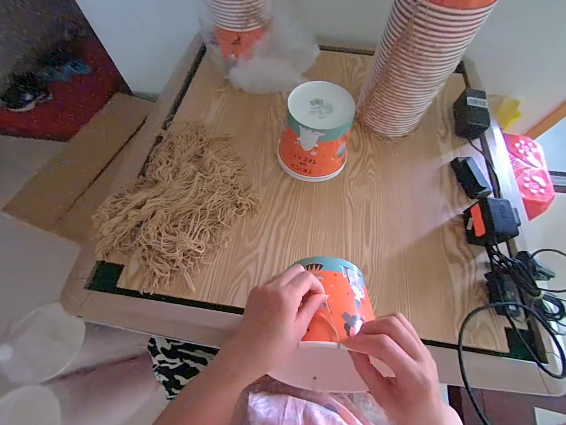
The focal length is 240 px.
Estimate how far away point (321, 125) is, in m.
0.455
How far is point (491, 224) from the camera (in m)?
0.447
